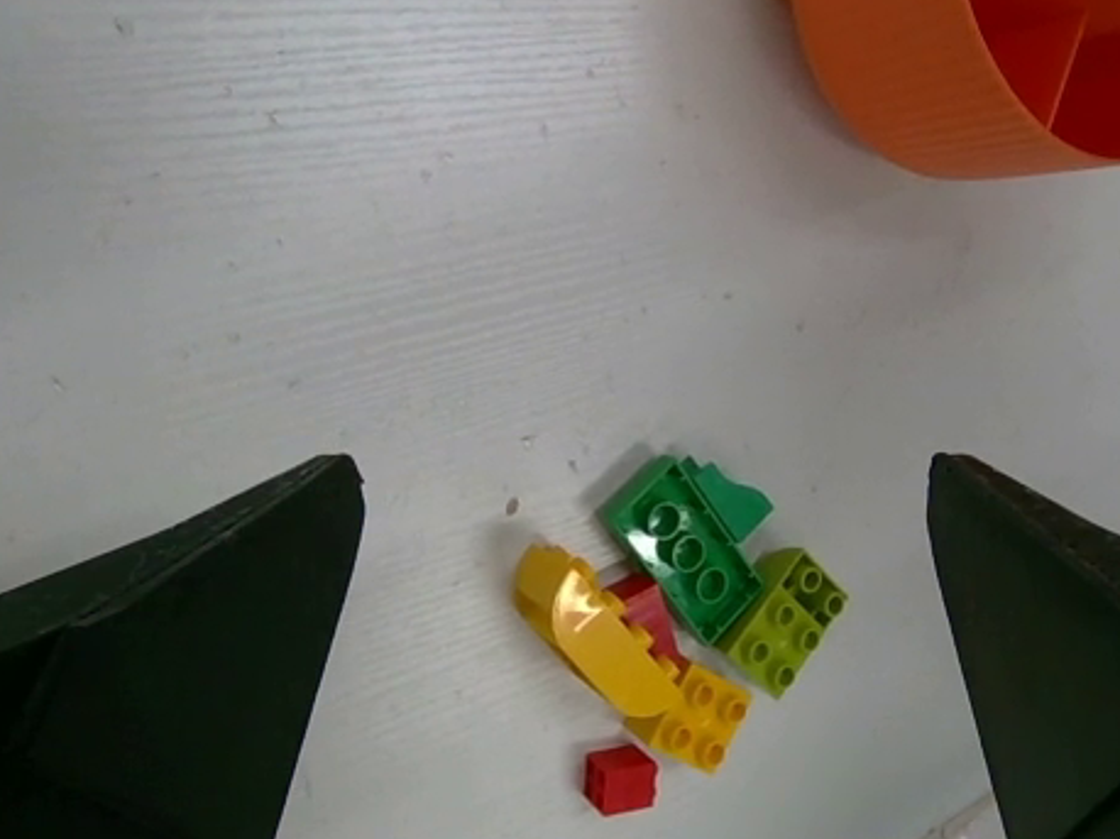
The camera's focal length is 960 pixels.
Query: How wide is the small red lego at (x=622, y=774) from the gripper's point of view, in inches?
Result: Close to 1.0 inches.
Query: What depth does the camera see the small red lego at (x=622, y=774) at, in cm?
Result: Looks like 32.1 centimetres.
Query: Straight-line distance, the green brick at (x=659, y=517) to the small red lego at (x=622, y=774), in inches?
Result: About 3.4 inches apart.
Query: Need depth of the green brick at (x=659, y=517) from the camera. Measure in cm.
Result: That's 32.9 centimetres.
